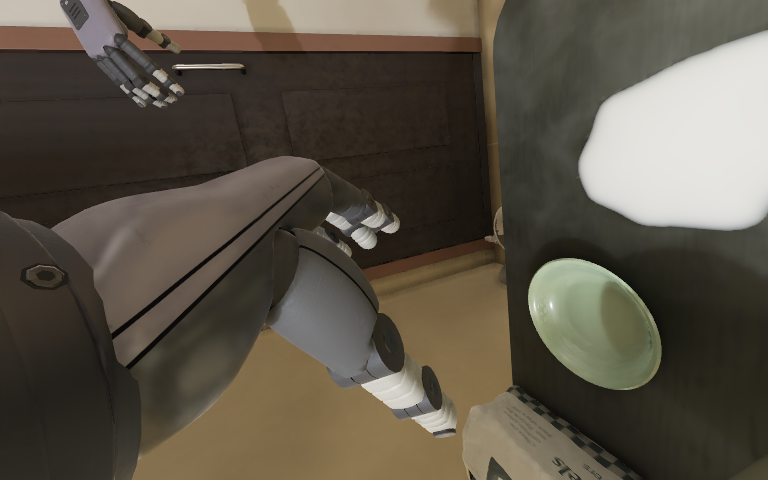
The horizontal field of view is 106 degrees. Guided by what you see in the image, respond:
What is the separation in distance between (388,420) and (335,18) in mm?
1232

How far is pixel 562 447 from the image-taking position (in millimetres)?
243

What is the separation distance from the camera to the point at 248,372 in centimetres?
84.2

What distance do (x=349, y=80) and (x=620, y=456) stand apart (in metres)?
1.17

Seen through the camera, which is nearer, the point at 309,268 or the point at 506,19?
the point at 309,268

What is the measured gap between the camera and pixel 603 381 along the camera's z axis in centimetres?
20.7

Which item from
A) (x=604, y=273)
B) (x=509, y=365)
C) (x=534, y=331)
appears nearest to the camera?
(x=604, y=273)

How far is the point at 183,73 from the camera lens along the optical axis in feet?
2.91

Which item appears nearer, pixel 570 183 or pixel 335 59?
pixel 570 183

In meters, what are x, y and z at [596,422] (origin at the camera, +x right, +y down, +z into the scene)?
(0.175, 0.151, 0.242)

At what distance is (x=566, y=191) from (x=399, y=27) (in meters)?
1.17

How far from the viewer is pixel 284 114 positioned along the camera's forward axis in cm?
100.5

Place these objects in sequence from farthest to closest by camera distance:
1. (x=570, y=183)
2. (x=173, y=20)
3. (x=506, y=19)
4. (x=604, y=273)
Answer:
1. (x=173, y=20)
2. (x=506, y=19)
3. (x=570, y=183)
4. (x=604, y=273)

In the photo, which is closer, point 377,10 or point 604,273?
point 604,273

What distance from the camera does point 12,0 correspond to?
2.438ft

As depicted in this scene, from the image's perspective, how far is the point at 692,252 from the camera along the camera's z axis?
163mm

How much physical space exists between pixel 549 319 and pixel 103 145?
116.3cm

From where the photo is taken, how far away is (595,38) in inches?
7.26

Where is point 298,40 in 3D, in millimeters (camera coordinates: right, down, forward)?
(-286, -667, 980)

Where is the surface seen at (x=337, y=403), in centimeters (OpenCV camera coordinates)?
(-10.7, 37.5, 67.3)

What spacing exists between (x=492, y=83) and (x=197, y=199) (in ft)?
4.66

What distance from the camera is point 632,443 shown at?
0.713 feet

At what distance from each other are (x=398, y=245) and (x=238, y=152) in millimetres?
679
